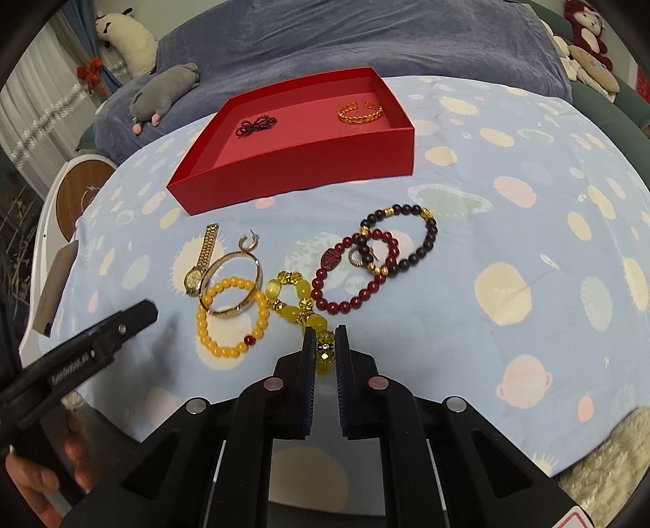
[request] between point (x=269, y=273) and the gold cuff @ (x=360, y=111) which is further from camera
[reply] gold cuff @ (x=360, y=111)
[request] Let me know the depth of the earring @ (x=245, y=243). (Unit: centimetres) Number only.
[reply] 21.0
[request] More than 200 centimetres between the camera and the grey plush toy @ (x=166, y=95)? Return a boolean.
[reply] False
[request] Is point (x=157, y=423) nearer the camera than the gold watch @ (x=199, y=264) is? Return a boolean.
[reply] True
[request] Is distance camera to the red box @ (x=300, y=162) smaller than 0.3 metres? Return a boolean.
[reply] True
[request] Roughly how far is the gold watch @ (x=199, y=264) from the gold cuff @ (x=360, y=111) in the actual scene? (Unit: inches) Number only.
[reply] 11.1
